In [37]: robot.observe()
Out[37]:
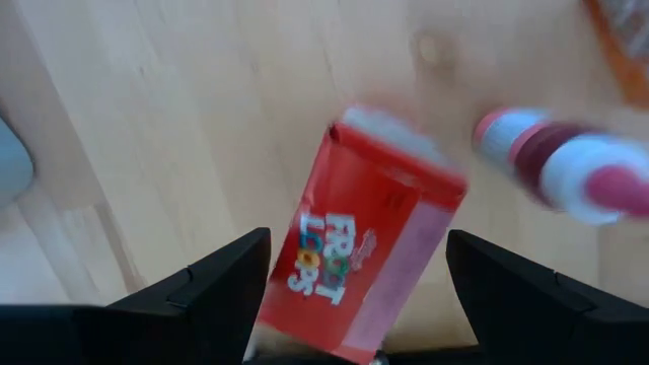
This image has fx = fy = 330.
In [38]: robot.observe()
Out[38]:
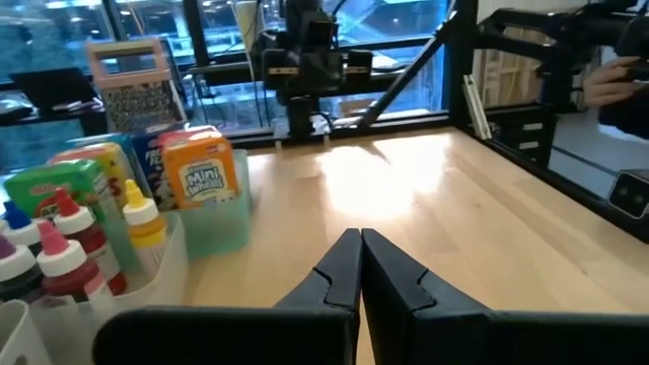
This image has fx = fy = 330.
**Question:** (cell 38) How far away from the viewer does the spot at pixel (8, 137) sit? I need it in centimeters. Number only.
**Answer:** 305.9

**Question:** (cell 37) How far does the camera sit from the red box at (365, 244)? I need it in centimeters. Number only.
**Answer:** 9.3

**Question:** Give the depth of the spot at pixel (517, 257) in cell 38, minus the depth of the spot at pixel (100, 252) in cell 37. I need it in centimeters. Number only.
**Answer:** 7.9

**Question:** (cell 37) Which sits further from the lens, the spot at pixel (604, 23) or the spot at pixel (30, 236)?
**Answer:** spot at pixel (30, 236)

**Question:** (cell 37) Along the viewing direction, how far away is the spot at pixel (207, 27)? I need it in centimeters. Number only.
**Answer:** 19.9

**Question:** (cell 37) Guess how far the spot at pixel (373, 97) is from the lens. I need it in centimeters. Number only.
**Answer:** 19.9

